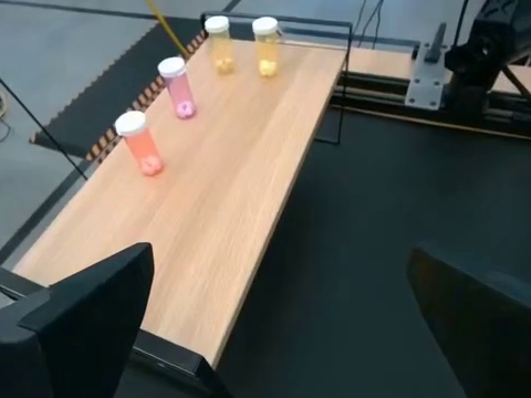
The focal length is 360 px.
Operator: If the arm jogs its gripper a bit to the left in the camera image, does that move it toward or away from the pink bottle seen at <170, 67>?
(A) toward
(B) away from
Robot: A
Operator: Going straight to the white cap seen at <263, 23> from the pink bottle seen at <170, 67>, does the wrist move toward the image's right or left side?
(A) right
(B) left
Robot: A
